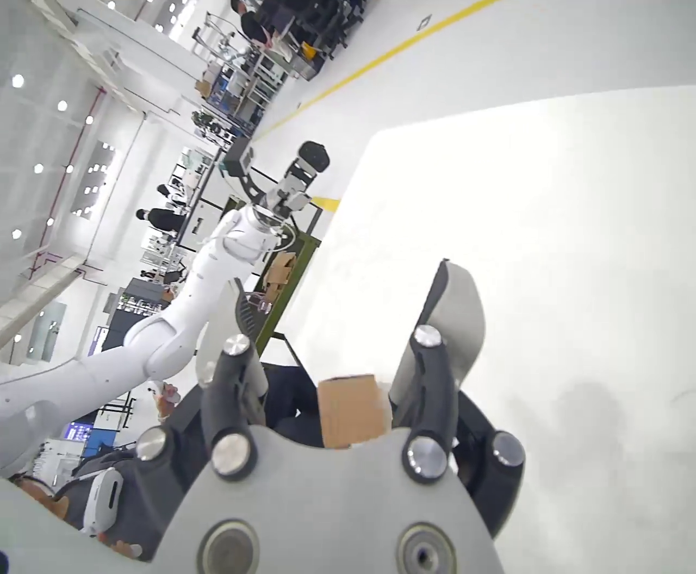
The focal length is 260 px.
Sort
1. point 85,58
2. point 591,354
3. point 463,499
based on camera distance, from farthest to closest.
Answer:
1. point 85,58
2. point 591,354
3. point 463,499

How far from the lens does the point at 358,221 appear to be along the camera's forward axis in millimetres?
608

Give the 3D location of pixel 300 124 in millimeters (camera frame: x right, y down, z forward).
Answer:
(-498, -2028, 3518)

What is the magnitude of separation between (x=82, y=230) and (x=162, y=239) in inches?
81.72

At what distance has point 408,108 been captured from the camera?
1.668 meters

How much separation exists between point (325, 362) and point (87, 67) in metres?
7.829

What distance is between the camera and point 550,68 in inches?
37.89

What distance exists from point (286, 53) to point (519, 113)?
4.395 metres

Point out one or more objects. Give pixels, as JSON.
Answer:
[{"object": "carton", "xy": [349, 407]}]

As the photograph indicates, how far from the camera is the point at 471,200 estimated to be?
1.269ft

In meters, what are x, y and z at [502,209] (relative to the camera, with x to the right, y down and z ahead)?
(0.227, -0.086, 0.342)

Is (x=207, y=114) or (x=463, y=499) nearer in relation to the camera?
(x=463, y=499)

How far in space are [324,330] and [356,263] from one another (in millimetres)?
164

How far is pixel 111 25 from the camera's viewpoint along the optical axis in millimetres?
3993

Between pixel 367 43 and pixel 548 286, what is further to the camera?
pixel 367 43

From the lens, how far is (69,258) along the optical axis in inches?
201.17

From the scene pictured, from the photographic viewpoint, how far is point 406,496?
50 millimetres

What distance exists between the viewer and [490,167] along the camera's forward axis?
37.6 cm
